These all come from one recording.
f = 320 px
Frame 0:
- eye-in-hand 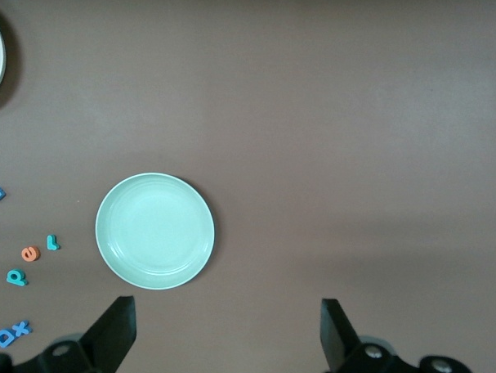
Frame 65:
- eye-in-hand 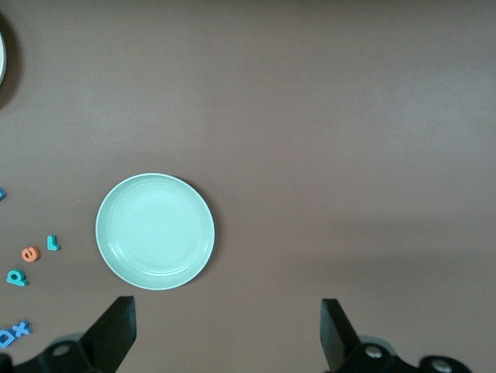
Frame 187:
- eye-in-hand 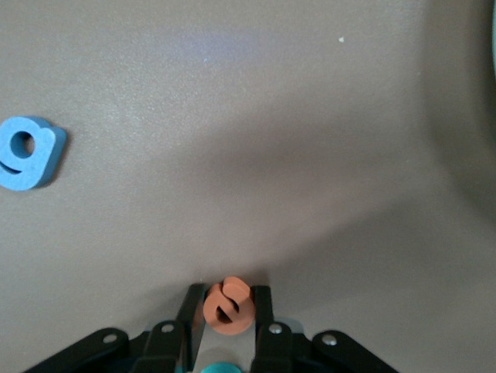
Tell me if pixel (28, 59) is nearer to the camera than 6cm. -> no
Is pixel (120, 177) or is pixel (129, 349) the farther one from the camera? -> pixel (120, 177)
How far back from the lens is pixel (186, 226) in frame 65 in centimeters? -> 54.4cm
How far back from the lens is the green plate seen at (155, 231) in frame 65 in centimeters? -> 54.7cm
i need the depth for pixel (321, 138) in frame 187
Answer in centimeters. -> 14.4cm
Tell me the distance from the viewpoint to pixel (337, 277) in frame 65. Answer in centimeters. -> 55.2cm
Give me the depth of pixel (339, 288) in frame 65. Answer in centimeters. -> 55.4cm
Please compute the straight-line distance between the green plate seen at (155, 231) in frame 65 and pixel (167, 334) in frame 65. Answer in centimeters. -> 19.4cm
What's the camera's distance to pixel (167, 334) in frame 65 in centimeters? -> 57.0cm
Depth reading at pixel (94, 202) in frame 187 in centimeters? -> 15.0cm
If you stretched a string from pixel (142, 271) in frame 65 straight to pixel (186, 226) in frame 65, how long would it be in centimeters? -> 11.2cm
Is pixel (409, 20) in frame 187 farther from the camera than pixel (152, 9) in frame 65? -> no
